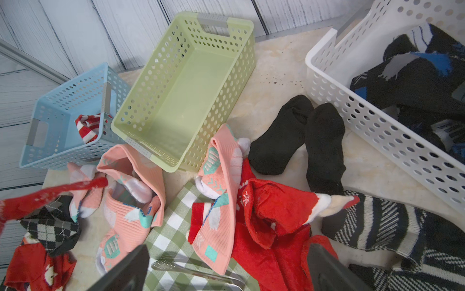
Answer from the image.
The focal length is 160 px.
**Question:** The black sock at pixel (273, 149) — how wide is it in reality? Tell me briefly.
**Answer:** Approximately 63 mm.

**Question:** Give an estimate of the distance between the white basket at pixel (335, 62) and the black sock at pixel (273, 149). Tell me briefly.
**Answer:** About 182 mm, straight-line.

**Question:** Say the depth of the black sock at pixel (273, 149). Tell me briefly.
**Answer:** The depth is 298 mm.

